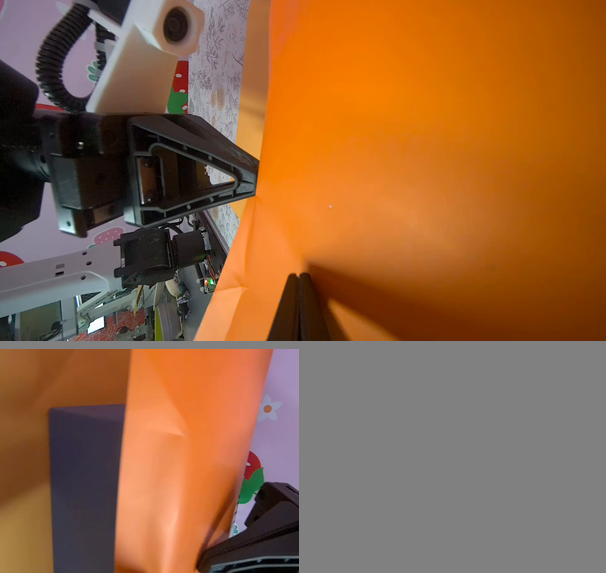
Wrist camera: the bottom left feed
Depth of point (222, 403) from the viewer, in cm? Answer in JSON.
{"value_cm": 9.2}
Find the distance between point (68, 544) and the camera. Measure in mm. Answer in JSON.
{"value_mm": 127}
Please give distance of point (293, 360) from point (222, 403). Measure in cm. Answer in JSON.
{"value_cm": 60.8}
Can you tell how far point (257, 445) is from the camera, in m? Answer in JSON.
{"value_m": 0.663}
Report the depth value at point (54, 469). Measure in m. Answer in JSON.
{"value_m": 0.122}
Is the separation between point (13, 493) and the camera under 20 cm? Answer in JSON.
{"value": true}
